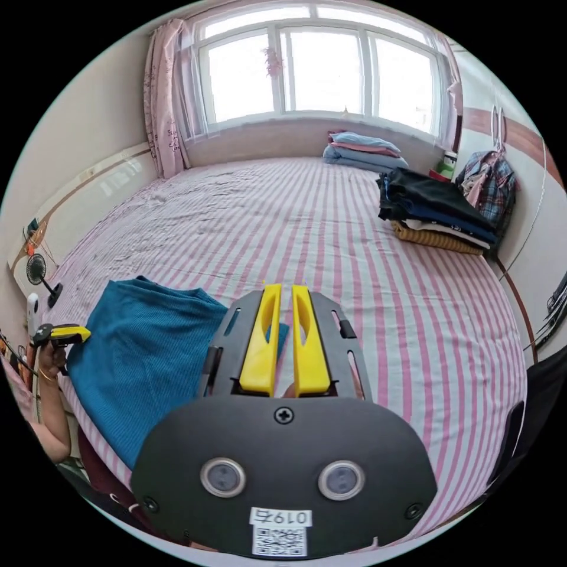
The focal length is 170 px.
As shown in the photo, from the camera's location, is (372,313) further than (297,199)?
No

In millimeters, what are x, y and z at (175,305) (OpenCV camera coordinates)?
(-231, 36, 300)

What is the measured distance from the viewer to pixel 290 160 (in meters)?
1.167

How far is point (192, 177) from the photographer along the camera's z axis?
47.70 inches

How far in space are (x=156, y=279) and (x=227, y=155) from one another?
189.8 cm

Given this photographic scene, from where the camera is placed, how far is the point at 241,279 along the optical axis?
0.353 meters

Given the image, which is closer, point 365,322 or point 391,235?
point 365,322

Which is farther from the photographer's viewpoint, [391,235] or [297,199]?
[297,199]

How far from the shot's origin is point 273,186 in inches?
28.48

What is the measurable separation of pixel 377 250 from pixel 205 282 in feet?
1.400

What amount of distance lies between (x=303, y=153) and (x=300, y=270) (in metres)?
1.711

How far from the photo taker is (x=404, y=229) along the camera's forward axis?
1.237 ft

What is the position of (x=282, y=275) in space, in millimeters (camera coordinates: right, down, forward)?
(-8, -27, 348)

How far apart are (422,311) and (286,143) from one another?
1.896m

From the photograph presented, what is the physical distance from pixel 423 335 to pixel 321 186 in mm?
736

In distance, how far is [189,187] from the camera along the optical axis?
968 millimetres

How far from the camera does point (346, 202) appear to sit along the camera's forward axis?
0.567 m

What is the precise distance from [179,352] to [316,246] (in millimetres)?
375

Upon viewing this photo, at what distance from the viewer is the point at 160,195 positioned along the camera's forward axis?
39.41 inches

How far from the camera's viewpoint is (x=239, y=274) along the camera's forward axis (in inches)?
14.22

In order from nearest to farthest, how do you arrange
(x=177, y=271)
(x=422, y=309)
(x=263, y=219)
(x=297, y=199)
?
(x=422, y=309) → (x=177, y=271) → (x=263, y=219) → (x=297, y=199)

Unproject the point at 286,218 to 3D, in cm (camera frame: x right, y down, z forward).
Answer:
(0.1, -22.7, 51.2)

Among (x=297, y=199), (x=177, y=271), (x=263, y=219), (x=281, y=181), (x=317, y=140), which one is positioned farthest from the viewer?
(x=317, y=140)
